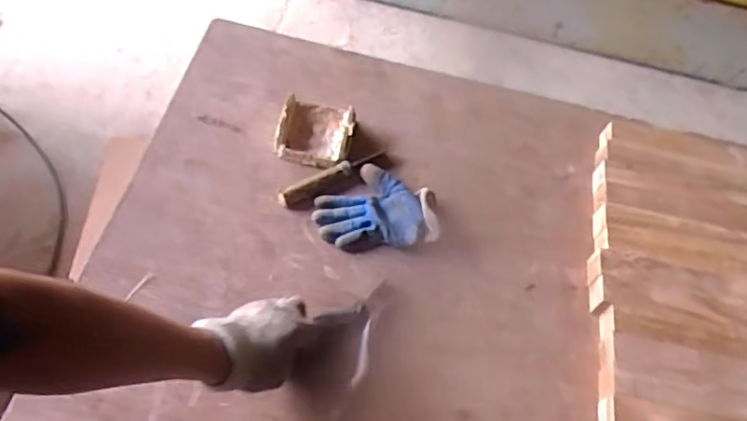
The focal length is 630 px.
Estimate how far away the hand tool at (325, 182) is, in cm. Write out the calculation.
Opposite edges: (278, 200), (386, 151)
Real size across the line of sight ≈ 17.8 cm
Size in pixels = √((386 − 278)² + (200 − 151)²) = 119 px
Depth = focal length × real size / size in pixels = 630 × 17.8 / 119 = 94.2 cm
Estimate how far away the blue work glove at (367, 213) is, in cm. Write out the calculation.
Opposite edges: (311, 218), (438, 219)
Real size across the line of sight ≈ 18.7 cm
Size in pixels = √((438 − 311)² + (219 − 218)²) = 127 px
Depth = focal length × real size / size in pixels = 630 × 18.7 / 127 = 92.8 cm
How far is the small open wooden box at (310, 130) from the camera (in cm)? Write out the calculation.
Opposite edges: (277, 124), (351, 140)
Real size across the line of sight ≈ 11.9 cm
Size in pixels = √((351 − 277)² + (140 − 124)²) = 76 px
Depth = focal length × real size / size in pixels = 630 × 11.9 / 76 = 98.6 cm
